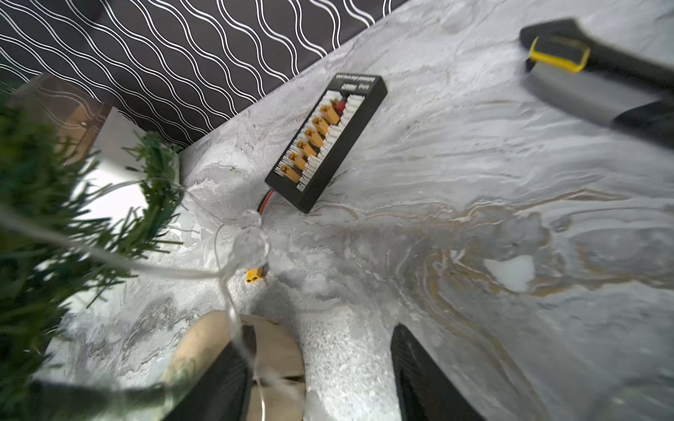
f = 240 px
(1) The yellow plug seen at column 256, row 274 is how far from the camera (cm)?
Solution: Around 22.1cm.
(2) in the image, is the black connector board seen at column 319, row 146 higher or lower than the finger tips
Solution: Higher.
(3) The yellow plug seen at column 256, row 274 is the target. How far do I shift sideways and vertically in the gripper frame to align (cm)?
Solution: Left by 6.8cm; down by 6.4cm.
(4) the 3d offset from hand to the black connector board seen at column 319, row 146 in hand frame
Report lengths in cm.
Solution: Left by 0.9cm; up by 3.2cm; forward by 17.3cm.
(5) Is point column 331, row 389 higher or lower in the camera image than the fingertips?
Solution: Lower.
